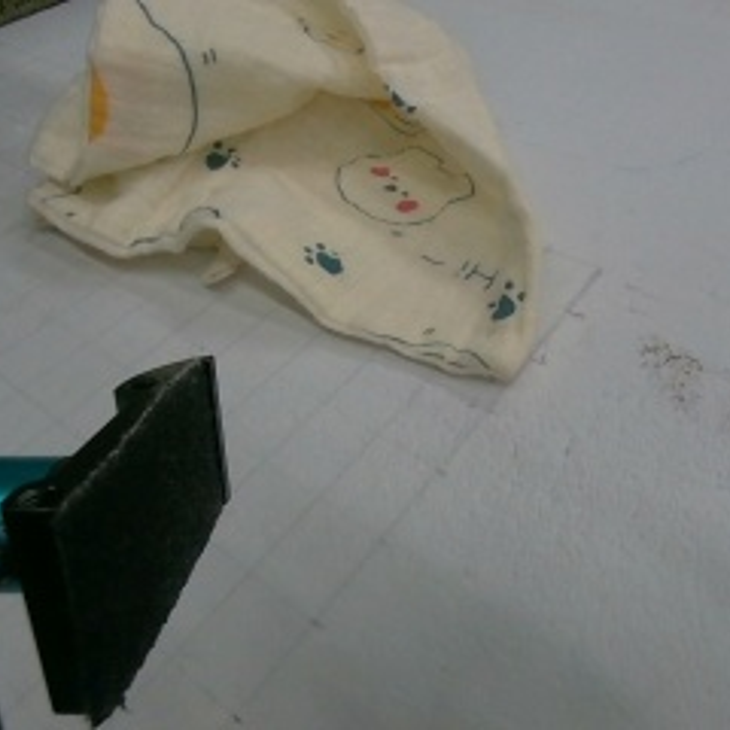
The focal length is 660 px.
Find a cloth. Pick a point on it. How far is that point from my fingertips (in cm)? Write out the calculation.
Where the fingertips would meet: pixel (474, 402), depth ≈ 11.2 cm
Cloth: pixel (269, 132), depth ≈ 25.6 cm
Ahead = object depth - fingertip depth = 25.6 - 11.2 = 14.4 cm
Right of the fingertips ≈ -6.8 cm
Down from the fingertips ≈ -9.6 cm
Distance = √(ahead² + right² + down²) = √(14.4² + (-6.8)² + (-9.6)²) = 18.6 cm
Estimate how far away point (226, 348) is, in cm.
20.3
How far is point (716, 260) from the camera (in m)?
0.222
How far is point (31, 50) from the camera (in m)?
0.367
